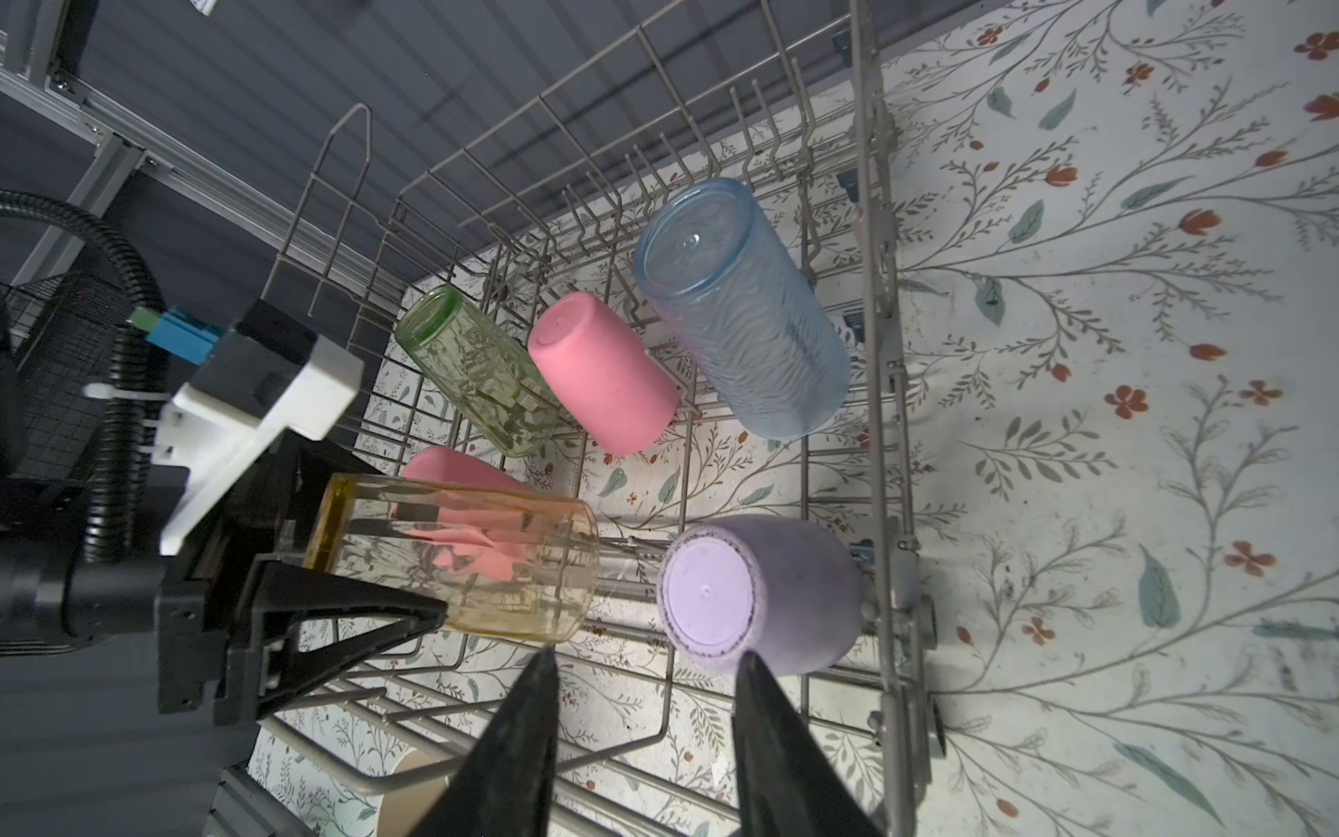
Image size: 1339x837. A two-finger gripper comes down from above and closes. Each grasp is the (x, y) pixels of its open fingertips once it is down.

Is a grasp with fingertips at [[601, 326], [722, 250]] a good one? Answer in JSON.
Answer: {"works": false, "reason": "finger_hits_object"}

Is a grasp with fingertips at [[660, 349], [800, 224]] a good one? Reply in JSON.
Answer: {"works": true}

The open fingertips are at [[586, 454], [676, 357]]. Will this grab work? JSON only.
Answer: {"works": false, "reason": "misses"}

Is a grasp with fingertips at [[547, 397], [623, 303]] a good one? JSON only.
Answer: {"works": true}

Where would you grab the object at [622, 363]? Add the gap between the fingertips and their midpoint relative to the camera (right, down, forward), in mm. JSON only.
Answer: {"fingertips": [[554, 411], [622, 299]], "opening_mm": 89, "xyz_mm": [-41, -35, 335]}

